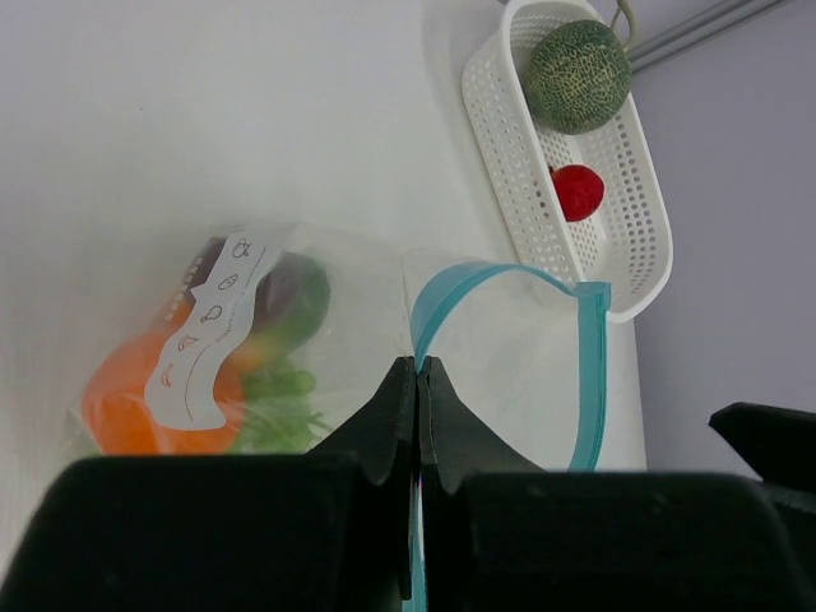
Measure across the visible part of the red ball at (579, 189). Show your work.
Real span ≈ 6.3 cm
Endpoints: (571, 164), (589, 216)
Span in pixels = √((589 − 571)² + (216 − 164)²) = 55 px
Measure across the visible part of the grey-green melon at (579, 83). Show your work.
Real span ≈ 11.4 cm
Endpoints: (548, 36), (605, 122)
Span in pixels = √((605 − 548)² + (122 − 36)²) = 103 px
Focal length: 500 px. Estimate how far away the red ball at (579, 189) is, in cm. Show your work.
Distance = focal length × real span / span in pixels = 500 × 6.3 / 55 = 57.3 cm
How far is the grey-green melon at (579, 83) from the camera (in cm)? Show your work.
Distance = focal length × real span / span in pixels = 500 × 11.4 / 103 = 55.3 cm
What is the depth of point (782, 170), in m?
0.631
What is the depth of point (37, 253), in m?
0.288
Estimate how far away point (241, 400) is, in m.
0.318
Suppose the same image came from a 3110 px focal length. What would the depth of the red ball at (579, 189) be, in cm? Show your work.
Distance = focal length × real span / span in pixels = 3110 × 6.3 / 55 = 356.2 cm
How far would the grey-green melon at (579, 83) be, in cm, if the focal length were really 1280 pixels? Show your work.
Distance = focal length × real span / span in pixels = 1280 × 11.4 / 103 = 141.7 cm
